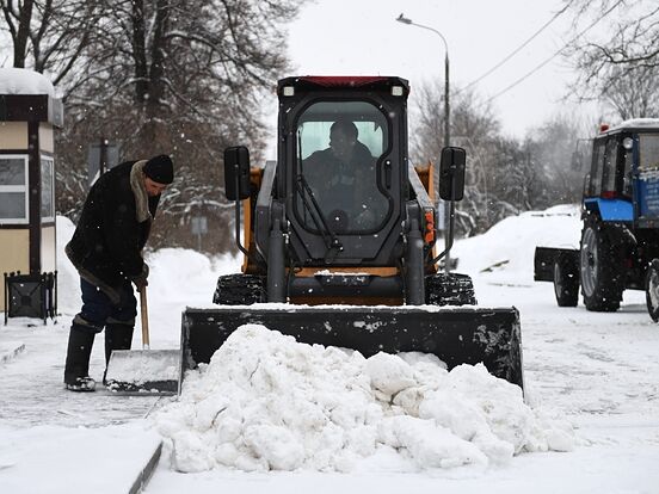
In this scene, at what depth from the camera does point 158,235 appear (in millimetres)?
29614

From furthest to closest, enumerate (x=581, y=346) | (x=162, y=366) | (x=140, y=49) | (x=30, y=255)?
1. (x=140, y=49)
2. (x=30, y=255)
3. (x=581, y=346)
4. (x=162, y=366)

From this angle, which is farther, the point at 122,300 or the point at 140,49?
the point at 140,49

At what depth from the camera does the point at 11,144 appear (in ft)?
48.7

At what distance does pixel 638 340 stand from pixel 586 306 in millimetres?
4875

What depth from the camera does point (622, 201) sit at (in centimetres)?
1653

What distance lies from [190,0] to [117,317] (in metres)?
22.2

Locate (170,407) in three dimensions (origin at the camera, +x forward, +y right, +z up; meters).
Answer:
(6.27, -0.88, -0.89)

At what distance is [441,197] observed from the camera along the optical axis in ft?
26.4

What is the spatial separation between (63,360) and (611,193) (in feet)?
30.7

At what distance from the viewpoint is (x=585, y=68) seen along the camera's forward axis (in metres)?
23.1

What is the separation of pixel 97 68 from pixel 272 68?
4.57 m

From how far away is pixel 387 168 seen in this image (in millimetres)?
8507

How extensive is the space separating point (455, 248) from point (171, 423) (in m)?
37.8

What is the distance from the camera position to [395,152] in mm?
8531

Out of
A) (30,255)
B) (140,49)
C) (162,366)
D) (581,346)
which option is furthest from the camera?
(140,49)

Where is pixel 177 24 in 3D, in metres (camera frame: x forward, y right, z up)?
(30.00, -4.04, 5.90)

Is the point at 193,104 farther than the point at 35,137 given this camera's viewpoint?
Yes

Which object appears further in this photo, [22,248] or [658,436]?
[22,248]

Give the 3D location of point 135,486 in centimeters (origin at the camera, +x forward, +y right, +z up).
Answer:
(490, -84, -104)

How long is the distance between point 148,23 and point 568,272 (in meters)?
15.4

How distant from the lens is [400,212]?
27.8ft

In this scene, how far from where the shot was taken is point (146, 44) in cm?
2946
